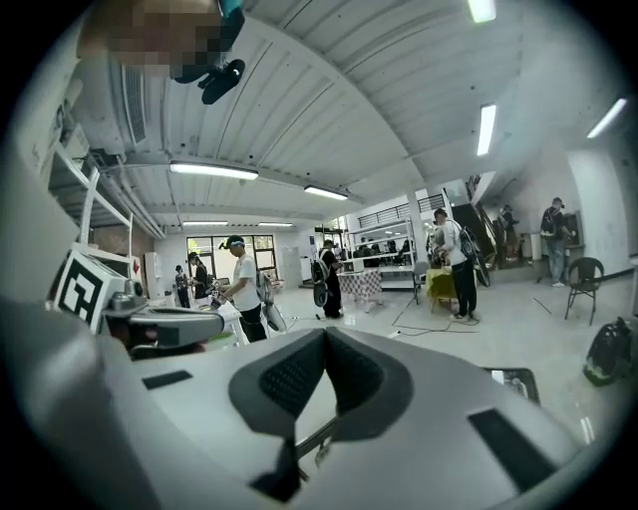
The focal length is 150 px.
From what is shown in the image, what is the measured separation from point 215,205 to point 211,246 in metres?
1.730

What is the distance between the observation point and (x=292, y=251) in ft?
16.656

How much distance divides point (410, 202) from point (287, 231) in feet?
12.969

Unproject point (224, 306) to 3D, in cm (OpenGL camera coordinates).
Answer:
(-111.0, -58.7, -144.2)

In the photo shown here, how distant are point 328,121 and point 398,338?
9.657 feet

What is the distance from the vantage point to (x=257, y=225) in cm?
488.2

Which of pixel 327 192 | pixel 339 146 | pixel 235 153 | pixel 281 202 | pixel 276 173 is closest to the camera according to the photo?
pixel 235 153

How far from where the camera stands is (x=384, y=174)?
3127mm

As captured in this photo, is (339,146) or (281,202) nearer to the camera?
(339,146)

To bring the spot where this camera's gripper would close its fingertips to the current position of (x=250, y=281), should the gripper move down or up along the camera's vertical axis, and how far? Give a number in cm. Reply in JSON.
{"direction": "down", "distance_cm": 23.9}

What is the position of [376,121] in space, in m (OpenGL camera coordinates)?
(0.620, 1.602, -1.417)

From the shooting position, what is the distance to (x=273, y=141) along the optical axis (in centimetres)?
178.4

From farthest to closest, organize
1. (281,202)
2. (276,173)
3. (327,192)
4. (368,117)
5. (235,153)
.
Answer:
(281,202) > (327,192) > (276,173) > (235,153) > (368,117)

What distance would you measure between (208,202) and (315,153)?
2790 millimetres

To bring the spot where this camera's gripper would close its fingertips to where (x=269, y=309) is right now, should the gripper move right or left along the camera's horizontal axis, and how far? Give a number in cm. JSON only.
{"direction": "left", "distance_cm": 63.5}

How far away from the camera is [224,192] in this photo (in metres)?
2.785

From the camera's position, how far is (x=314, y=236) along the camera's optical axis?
17.521 feet

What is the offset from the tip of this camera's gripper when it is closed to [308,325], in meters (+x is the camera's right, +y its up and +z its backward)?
(-0.287, -1.238, -2.438)

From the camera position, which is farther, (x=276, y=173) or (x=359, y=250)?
(x=359, y=250)

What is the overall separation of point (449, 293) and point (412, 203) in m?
2.655

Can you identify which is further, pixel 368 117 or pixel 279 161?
pixel 279 161

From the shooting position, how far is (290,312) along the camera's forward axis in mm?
3338

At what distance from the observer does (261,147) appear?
6.045 feet

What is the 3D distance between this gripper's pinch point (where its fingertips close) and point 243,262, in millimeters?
1588

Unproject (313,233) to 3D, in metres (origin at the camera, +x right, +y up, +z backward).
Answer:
(-0.412, 0.724, -5.415)

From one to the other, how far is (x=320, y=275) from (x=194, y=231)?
4.490 metres

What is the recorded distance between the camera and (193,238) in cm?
395.4
